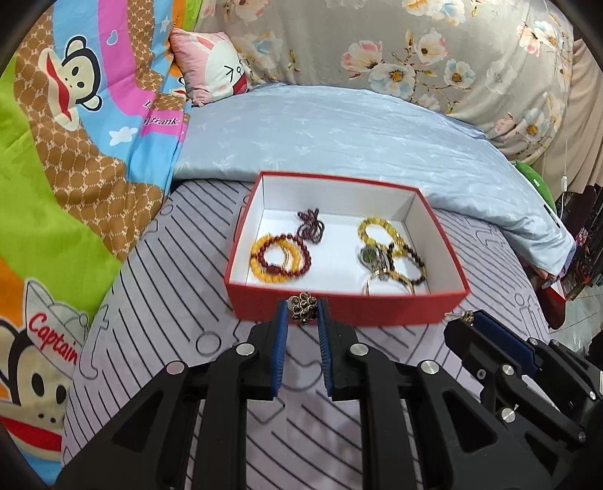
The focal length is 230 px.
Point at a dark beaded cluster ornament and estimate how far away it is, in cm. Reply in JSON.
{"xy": [301, 302], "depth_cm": 13.2}
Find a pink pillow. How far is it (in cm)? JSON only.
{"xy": [210, 71], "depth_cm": 60.9}
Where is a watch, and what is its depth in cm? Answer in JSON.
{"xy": [371, 258], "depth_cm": 26.9}
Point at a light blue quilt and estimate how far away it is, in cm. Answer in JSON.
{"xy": [339, 127], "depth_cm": 53.2}
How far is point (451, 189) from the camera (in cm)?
37.7
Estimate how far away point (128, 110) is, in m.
0.337
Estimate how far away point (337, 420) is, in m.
0.157
